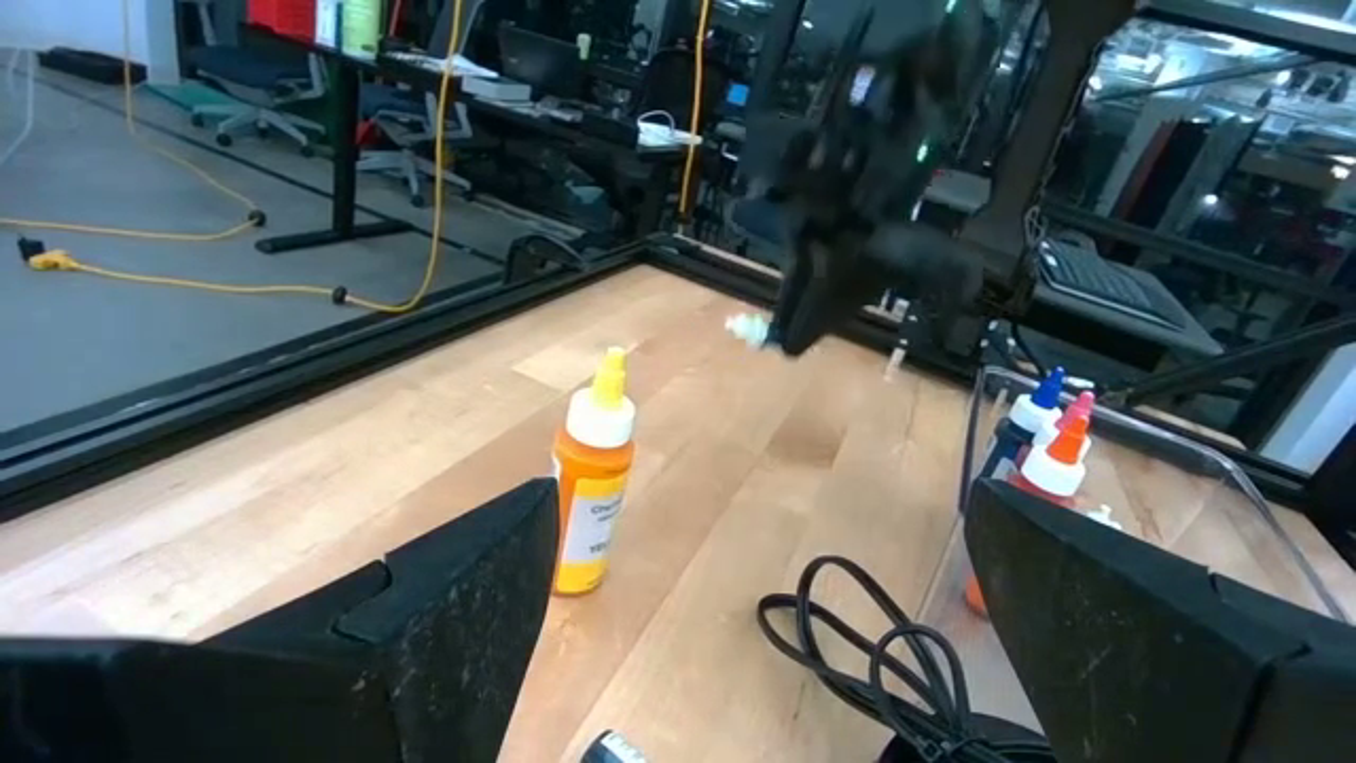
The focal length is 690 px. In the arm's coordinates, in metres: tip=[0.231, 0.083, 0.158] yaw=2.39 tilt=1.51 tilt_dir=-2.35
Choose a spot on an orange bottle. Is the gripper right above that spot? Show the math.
Orange bottle: at (594, 477)
Going straight down, the gripper lands: below the image
Gap right in the image ≈ -0.021 m
Gap up in the image ≈ 0.162 m
Image right, in the arm's axes = (cos(yaw), sin(yaw)) = (cos(2.39), sin(2.39)) = (-0.731, 0.683)
Image up, in the arm's axes = (-sin(yaw), cos(yaw)) = (-0.683, -0.731)
Move = gap right × image right + gap up × image up = -0.021 × (-0.731, 0.683) + 0.162 × (-0.683, -0.731) = (-0.095, -0.133) m
Goal = tip + move = (0.231, 0.083) + (-0.095, -0.133) = (0.136, -0.050) m
Distance to move = √((-0.095)² + (-0.133)²) = 0.163 m
Lined up (within 0.02 m)? 0.163 ≥ 0.02, so no
